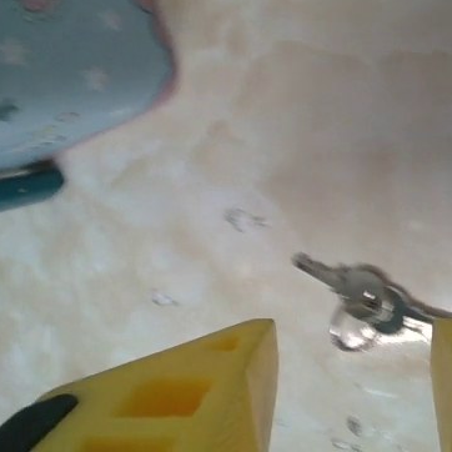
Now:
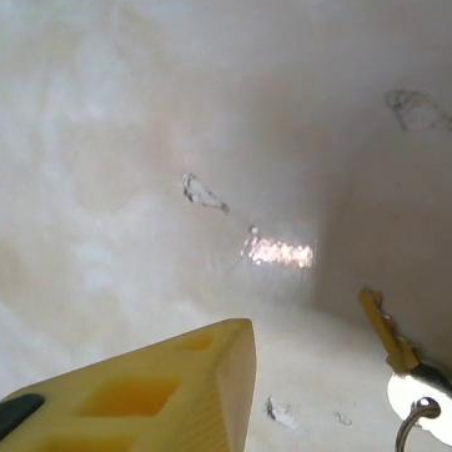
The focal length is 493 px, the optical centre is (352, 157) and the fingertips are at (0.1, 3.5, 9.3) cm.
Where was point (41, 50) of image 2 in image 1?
[65, 238]
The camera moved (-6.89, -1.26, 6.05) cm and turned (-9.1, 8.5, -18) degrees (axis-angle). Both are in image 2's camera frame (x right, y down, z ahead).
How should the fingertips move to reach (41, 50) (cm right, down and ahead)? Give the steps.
In image 1: (65, 238)
Lens distortion: small
Without the rotation = (65, 238) rotated by (9.1, -8.5, 18) degrees = (-42, 50)
Disparity in x = -42 - 41 = -83 px
Pixels from centre = -42 - 352 = -394 px
Depth = (focal length * move right - pixels from centre * move ahead) / disparity = (493 * (-6.89) - (-394) * 6.05) / (-83) = (-3396.77 - (-2383.7)) / (-83) = -1013.07 / (-83) = 12.2 cm
Right of the camera = (x - centre x) * depth / focal length = (41 - 352) * 12.2 / 493 = -7.7 cm
Down from the camera = (y - centre y) * depth / focal length = (50 - 157) * 12.2 / 493 = -2.6 cm
Offset = (right, down, depth) - fingertips = (-7.7, -2.6, 12.2) - (0.1, 3.5, 9.3) = (-7.8, -6.1, 2.9) cm
Between the fingers? no
